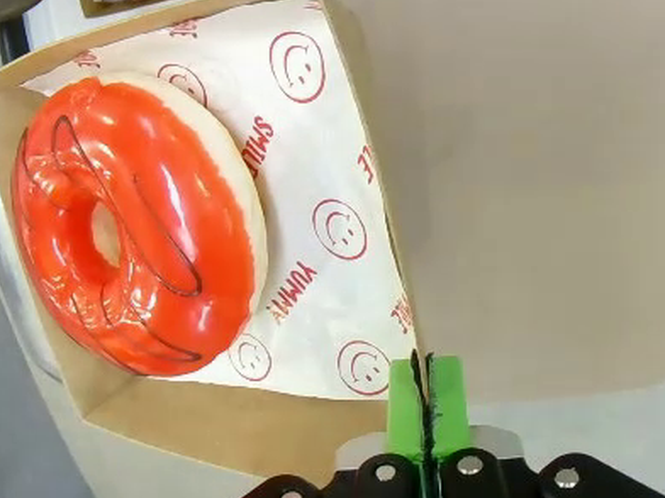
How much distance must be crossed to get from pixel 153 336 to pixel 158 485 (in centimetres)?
213.1

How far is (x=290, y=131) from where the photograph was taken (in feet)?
0.51

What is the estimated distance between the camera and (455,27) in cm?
40.8

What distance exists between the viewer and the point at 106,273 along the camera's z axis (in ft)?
0.57

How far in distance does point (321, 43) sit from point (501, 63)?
12.15 inches

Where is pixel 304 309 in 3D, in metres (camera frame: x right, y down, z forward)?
(-0.008, 0.018, 0.181)

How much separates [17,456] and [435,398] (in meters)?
2.57

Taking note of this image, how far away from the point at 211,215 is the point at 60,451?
2324 mm

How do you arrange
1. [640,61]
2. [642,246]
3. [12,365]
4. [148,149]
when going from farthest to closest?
[12,365] → [642,246] → [640,61] → [148,149]

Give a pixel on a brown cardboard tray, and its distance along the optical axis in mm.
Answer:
(190, 424), 212 mm

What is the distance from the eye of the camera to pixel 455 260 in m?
0.49

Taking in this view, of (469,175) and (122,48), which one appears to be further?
(469,175)

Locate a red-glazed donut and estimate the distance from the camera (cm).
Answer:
[139,227], 15.0 cm

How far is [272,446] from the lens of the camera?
19.3 cm

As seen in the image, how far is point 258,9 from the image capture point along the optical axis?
14.4cm

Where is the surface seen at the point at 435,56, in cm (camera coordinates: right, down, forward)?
(7.2, -13.7, 42.0)

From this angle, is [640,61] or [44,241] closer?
[44,241]

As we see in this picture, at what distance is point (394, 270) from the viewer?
163mm

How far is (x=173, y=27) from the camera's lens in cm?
15.5
